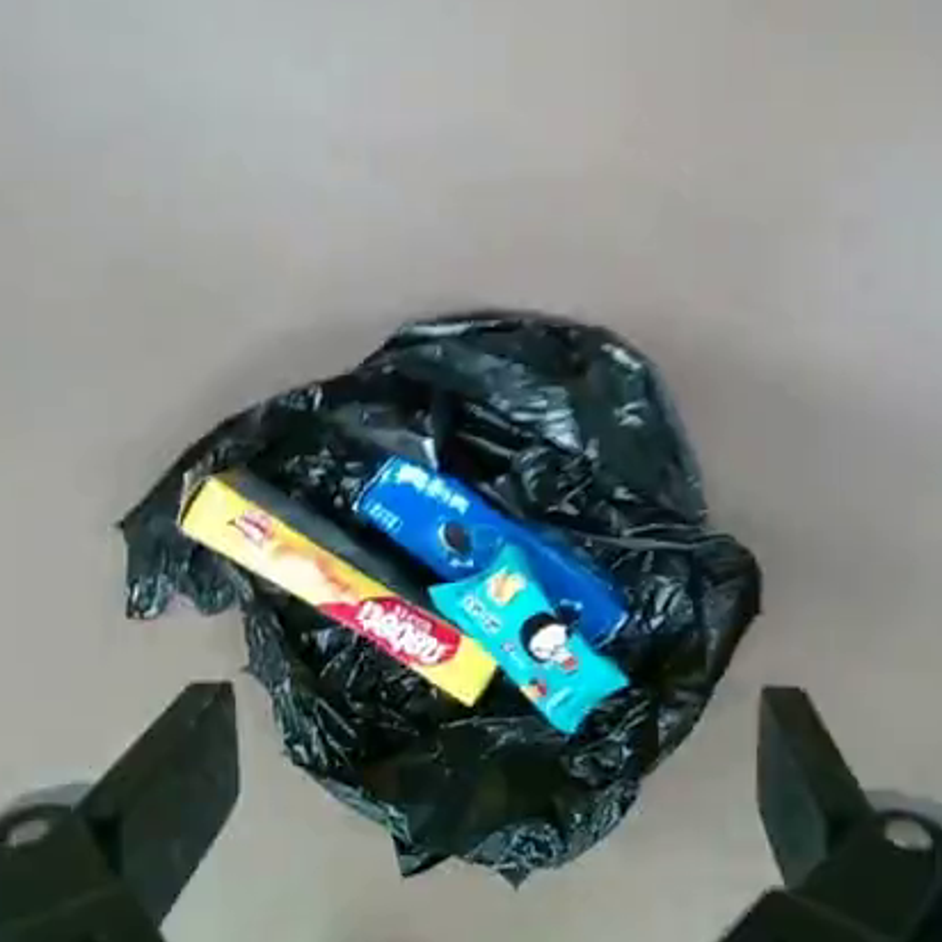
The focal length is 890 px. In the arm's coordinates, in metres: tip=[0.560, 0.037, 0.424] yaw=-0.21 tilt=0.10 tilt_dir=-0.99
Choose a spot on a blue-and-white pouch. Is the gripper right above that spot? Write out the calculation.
Blue-and-white pouch: at (437, 517)
Spot straight below the gripper: (502, 382)
Gap right in the image ≈ -0.040 m
Gap up in the image ≈ -0.085 m
Image right, in the arm's axes = (cos(yaw), sin(yaw)) = (cos(-0.21), sin(-0.21)) = (0.978, -0.208)
Image up, in the arm's axes = (-sin(yaw), cos(yaw)) = (0.208, 0.978)
Move = gap right * image right + gap up * image up = -0.040 * (0.978, -0.208) + (-0.085) * (0.208, 0.978) = (-0.057, -0.075) m
New position = tip + move = (0.560, 0.037) + (-0.057, -0.075) = (0.503, -0.038) m
Distance to move = sqrt((-0.057)^2 + (-0.075)^2) = 0.094 m
Lined up (within 0.02 m)? 0.094 >= 0.02, so no
